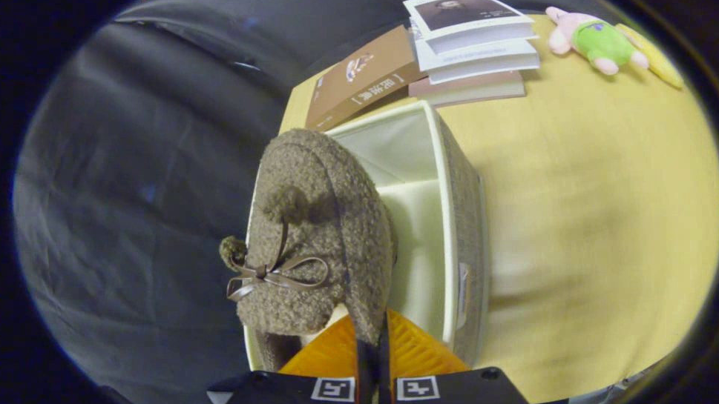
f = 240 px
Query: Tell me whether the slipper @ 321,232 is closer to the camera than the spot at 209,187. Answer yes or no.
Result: yes
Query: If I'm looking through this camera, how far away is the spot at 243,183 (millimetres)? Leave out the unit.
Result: 745
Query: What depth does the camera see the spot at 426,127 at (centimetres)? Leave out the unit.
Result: 17.4
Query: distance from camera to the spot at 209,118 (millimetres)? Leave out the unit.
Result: 648
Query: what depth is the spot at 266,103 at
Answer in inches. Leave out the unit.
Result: 31.2
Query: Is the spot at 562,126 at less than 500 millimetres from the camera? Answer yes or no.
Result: yes
